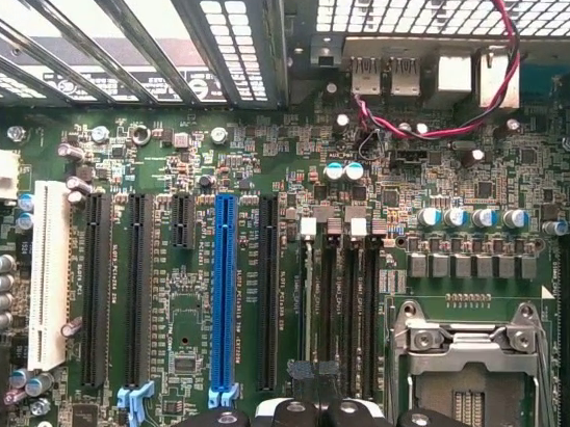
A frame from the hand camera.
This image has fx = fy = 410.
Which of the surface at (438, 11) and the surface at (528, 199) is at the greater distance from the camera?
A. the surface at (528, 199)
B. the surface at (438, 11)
A
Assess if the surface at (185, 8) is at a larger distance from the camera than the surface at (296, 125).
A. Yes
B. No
B
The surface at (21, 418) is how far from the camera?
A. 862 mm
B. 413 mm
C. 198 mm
C
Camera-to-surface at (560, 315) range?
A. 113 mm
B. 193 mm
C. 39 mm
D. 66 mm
B
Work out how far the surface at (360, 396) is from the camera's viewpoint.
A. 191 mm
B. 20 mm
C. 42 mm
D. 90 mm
A
